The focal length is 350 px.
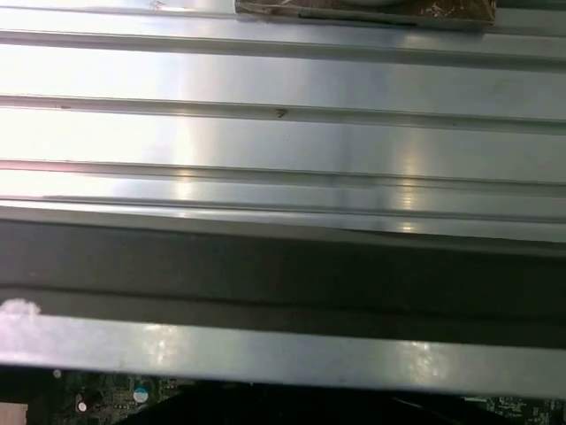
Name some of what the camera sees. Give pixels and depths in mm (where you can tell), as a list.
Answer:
- case wall [283, 355]
- table slats [283, 133]: 230 mm

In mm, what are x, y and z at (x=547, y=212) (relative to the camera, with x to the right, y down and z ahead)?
(181, -4, 235)

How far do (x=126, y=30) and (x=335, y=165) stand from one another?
156 millimetres

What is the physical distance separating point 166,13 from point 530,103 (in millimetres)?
243

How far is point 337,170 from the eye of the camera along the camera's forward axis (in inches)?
9.12

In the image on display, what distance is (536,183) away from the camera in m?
0.235

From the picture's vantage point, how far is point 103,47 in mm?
219

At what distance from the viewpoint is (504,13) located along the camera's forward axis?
0.736 ft

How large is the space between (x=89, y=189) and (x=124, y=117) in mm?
52

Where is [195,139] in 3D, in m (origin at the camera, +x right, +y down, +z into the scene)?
(-0.056, -0.051, 0.228)

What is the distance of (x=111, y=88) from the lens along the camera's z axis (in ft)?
0.718

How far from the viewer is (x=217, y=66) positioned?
224 millimetres

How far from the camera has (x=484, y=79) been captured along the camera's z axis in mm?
228

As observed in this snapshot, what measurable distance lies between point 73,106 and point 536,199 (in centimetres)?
31.1

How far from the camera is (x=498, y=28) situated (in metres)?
0.225

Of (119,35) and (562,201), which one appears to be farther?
(562,201)
